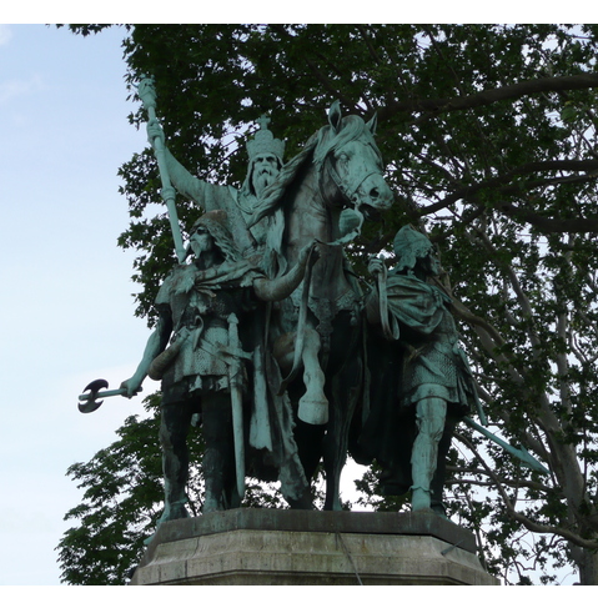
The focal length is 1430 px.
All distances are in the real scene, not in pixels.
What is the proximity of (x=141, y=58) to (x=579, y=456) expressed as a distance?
8192mm

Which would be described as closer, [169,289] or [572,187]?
[169,289]

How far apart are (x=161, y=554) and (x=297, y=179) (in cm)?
279

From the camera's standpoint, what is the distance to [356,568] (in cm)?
920

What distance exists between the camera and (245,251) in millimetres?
10552

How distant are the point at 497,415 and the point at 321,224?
11.1 meters

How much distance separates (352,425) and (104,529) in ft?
35.0

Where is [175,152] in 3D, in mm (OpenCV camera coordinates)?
(-1628, -1923, 18818)

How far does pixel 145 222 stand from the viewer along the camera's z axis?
19762 millimetres

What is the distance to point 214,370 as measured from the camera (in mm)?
9875

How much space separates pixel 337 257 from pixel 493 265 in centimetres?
1206

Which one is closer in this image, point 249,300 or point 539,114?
point 249,300

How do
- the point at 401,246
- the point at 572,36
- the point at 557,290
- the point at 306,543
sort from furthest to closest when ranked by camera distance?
1. the point at 557,290
2. the point at 572,36
3. the point at 401,246
4. the point at 306,543

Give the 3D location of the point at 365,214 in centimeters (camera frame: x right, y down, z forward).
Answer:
(44, -56, 950)

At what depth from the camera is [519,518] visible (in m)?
20.4

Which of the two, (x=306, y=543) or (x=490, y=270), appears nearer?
(x=306, y=543)

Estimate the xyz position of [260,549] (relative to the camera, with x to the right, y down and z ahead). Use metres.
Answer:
(-0.25, 1.59, 9.07)

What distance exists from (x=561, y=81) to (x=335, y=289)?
642 cm

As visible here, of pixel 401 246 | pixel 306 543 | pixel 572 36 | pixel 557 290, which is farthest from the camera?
pixel 557 290

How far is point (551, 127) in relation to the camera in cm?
1828

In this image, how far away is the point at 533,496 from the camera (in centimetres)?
2130

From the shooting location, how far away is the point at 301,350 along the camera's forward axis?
9750 millimetres

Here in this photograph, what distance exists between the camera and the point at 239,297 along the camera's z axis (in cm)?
1007
